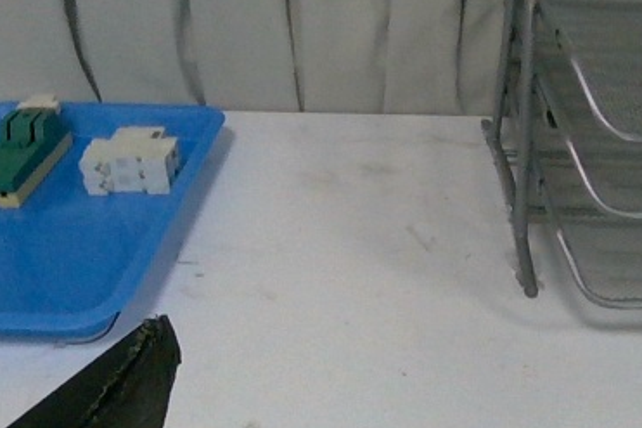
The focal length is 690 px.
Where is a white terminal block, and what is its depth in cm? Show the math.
Pixel: (135, 160)
Endpoints: (80, 162), (178, 159)
Span in the image = sqrt((178 - 80)**2 + (162 - 159)**2) = 98 px
Physical span ~ 8.3 cm
Distance = focal length * physical span / span in the image = 690 * 8.3 / 98 = 58.4 cm
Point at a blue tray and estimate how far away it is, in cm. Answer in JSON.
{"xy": [104, 243], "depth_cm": 54.9}
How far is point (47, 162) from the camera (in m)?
0.636
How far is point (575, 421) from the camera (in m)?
0.404
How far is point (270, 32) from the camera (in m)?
0.692
